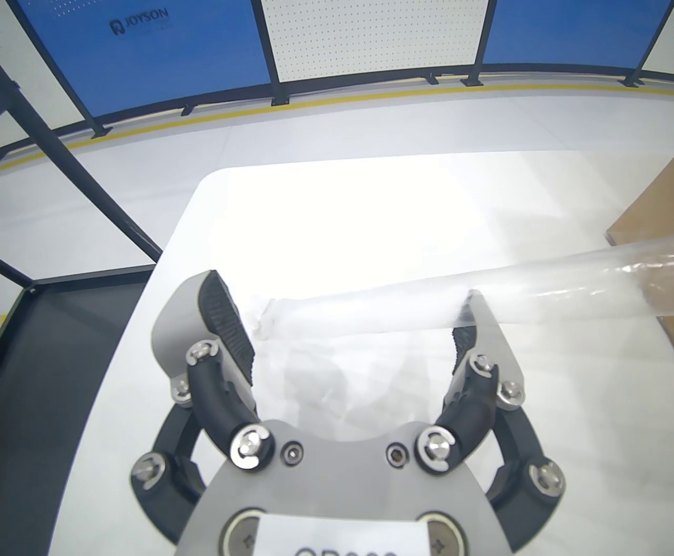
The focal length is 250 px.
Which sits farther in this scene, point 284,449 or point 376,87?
point 376,87

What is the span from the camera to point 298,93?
6.067 ft

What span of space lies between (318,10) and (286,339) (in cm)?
215.3

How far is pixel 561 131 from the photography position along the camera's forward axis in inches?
57.76

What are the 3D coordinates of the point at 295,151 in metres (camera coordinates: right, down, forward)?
(-0.283, -0.756, 1.468)

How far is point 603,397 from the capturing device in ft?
0.481

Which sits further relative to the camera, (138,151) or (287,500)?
(138,151)

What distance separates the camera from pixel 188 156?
1496 mm

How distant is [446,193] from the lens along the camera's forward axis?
10.40 inches

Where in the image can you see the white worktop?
(316, 220)

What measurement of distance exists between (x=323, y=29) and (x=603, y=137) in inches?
76.08

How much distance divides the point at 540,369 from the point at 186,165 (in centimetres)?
181.9

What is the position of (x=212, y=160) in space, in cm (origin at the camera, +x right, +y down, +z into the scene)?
(-77.6, -70.3, 145.8)

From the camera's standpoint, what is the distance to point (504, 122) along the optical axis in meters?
1.535

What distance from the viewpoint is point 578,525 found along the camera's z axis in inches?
4.43

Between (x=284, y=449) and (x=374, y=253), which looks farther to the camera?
(x=374, y=253)

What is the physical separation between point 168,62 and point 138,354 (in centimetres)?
225.7

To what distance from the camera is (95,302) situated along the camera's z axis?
48.4 cm
